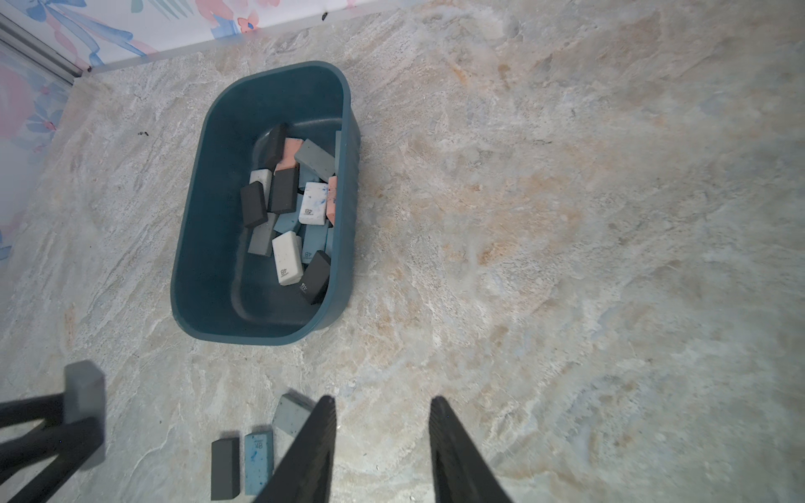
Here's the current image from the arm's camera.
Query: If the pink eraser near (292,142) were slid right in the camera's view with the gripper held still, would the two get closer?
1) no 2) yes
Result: 2
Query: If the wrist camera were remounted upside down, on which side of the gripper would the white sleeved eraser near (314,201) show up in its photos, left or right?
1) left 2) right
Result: 2
